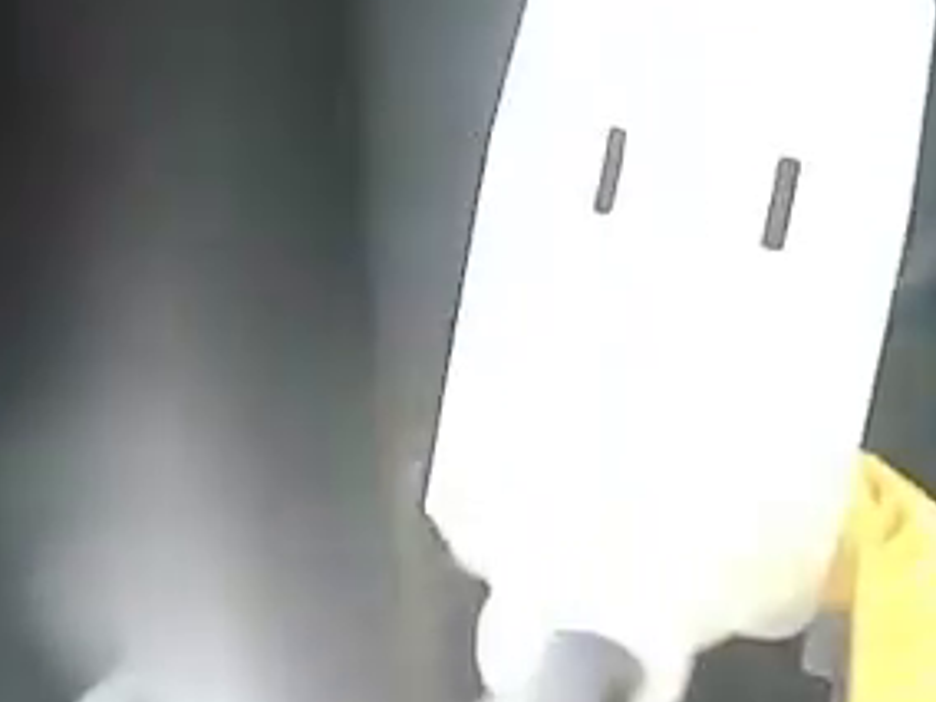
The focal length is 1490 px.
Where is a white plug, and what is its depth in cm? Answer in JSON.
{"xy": [706, 140], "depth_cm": 11.2}
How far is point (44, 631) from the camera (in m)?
0.210
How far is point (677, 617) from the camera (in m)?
0.107
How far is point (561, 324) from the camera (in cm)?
11.1
